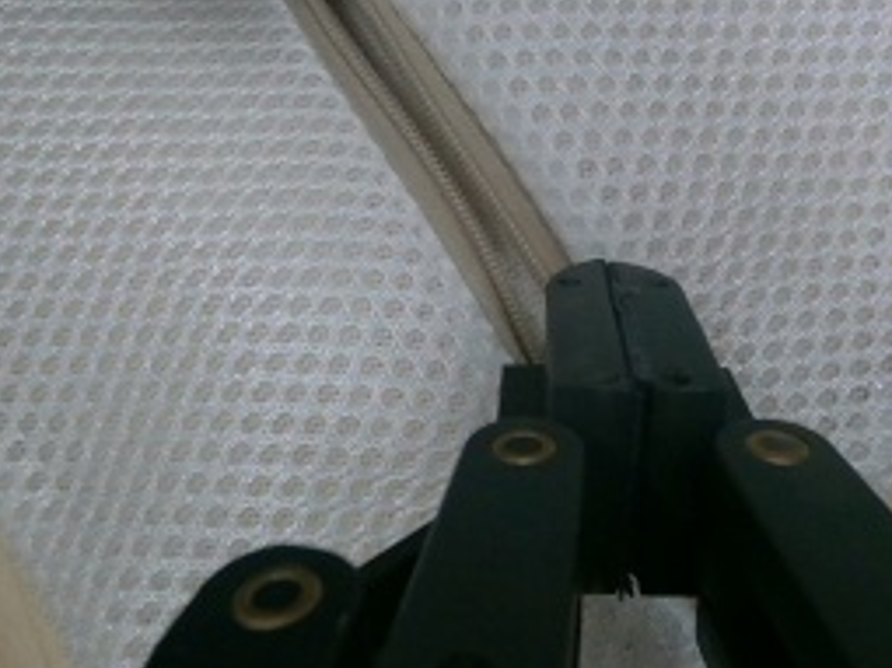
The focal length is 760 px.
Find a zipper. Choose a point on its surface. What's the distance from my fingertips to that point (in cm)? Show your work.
Where the fingertips would meet: at (601, 327), depth ~ 11.2 cm
Zipper: at (494, 229), depth ~ 12.5 cm
Forward = object depth - fingertip depth = 12.5 - 11.2 = 1.3 cm
Right of the fingertips ~ -1.6 cm
Down from the fingertips ~ -1.5 cm
Straight-line distance = sqrt(forward**2 + right**2 + down**2) = sqrt(1.3**2 + (-1.6)**2 + (-1.5)**2) = 2.5 cm
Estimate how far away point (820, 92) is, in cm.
13.0
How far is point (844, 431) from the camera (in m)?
0.12
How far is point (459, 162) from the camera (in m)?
0.13
